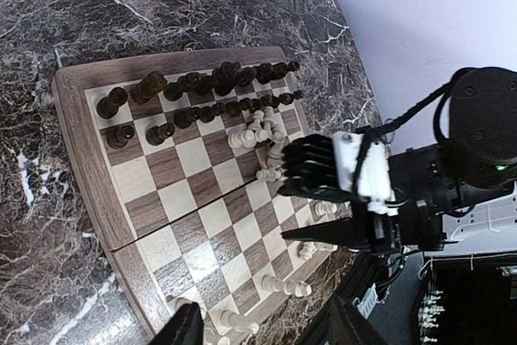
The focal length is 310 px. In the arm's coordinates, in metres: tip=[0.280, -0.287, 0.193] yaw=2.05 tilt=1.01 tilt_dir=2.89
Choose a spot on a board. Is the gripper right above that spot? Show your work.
Board: pixel (186, 221)
Spot straight below the gripper: (266, 316)
Error right in the image ≈ 0.065 m, after correcting for the viewing angle (in raw pixels, the point is left of the landing spot)
Error up in the image ≈ 0.039 m
Image right, in the arm's axes = (cos(yaw), sin(yaw)) = (cos(2.05), sin(2.05)) = (-0.461, 0.887)
Image up, in the arm's axes = (-sin(yaw), cos(yaw)) = (-0.887, -0.461)
Move = error right · image right + error up · image up = 0.065 · (-0.461, 0.887) + 0.039 · (-0.887, -0.461) = (-0.065, 0.040) m
Goal = tip + move = (0.280, -0.287) + (-0.065, 0.040) = (0.215, -0.247) m
Length of the move = √((-0.065)² + 0.040²) = 0.076 m
Lined up (within 0.02 m)? 0.076 ≥ 0.02, so no
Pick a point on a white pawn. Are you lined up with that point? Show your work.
White pawn: pixel (229, 319)
Spot straight below the gripper: (266, 316)
Error right in the image ≈ 0.106 m, after correcting for the viewing angle (in raw pixels, the point is left of the landing spot)
Error up in the image ≈ -0.052 m
Image right, in the arm's axes = (cos(yaw), sin(yaw)) = (cos(2.05), sin(2.05)) = (-0.461, 0.887)
Image up, in the arm's axes = (-sin(yaw), cos(yaw)) = (-0.887, -0.461)
Move = error right · image right + error up · image up = 0.106 · (-0.461, 0.887) + (-0.052) · (-0.887, -0.461) = (-0.003, 0.118) m
Goal = tip + move = (0.280, -0.287) + (-0.003, 0.118) = (0.277, -0.169) m
Length of the move = √((-0.003)² + 0.118²) = 0.118 m
Lined up (within 0.02 m)? 0.118 ≥ 0.02, so no
